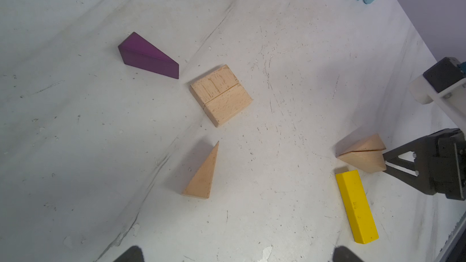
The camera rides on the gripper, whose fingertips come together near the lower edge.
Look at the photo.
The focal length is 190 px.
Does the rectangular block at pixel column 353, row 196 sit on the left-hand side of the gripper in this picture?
no
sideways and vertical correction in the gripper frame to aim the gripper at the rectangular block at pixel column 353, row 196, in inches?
right 6.1; down 3.4
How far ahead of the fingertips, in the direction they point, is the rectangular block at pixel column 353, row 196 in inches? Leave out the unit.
5.7
